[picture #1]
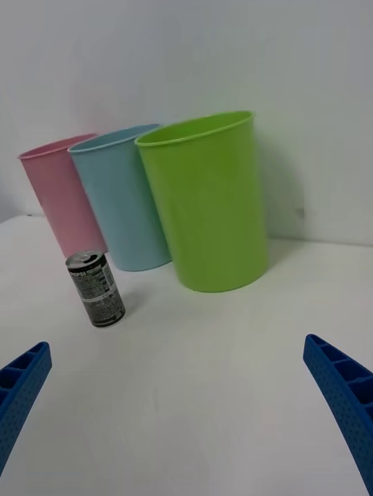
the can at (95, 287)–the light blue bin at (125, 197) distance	6 inches
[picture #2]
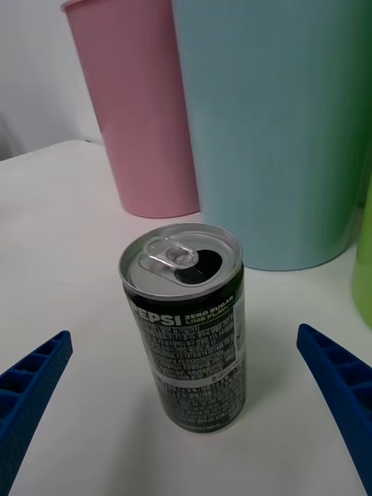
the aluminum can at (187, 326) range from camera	5 inches
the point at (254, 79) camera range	7 inches
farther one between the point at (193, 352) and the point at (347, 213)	the point at (347, 213)
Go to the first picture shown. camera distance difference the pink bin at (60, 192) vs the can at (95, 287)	7 inches
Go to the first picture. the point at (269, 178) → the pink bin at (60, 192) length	15 inches
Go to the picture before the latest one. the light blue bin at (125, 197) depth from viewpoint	21 inches
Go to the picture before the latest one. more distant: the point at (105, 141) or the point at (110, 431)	the point at (105, 141)
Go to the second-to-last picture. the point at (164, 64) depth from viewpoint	22 inches
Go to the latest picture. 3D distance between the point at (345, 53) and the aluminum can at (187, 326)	7 inches
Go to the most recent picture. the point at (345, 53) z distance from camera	7 inches
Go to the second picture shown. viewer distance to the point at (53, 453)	7 inches
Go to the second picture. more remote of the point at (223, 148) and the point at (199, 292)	the point at (223, 148)
